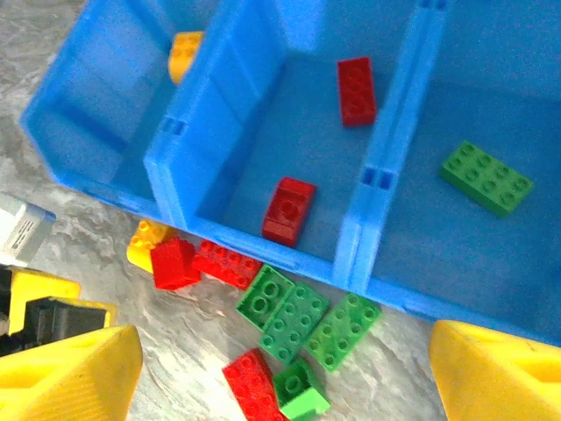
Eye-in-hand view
Would turning the camera right swing it toward or away from the green brick seen at [486, 180]? Answer in JSON.
=> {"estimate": "toward"}
In image coordinates where x increases rightward, what sign, positive or negative, does the horizontal displacement from the yellow lego seen at [186, 41] to the green brick seen at [486, 180] have? Answer in JSON.
=> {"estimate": "positive"}
A pointer held at the yellow lego seen at [186, 41] should indicate the red lego seen at [359, 109]. Which way in the image does it aim horizontally, left or right? Answer in JSON.
=> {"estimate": "right"}
